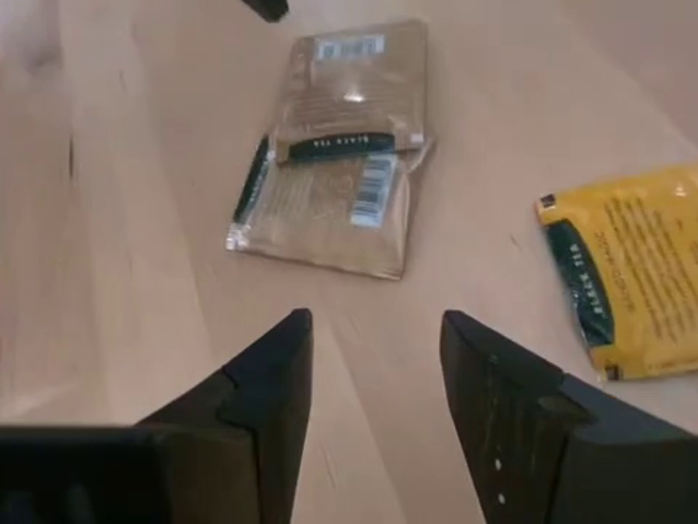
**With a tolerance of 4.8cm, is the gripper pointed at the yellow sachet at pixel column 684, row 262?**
nope

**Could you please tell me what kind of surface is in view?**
It is a pale, wood-like surface.

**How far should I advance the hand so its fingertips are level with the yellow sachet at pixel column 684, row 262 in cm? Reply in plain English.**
3.8cm from the fingertips.

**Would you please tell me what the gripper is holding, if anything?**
The gripper isn't holding anything; its jaws are open and empty.

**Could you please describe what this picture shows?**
Two brown sachets overlap near the top and a yellow sachet labelled black tea lies at the right, all on a pale wooden surface, with the two dark jaws of a gripper in the foreground.

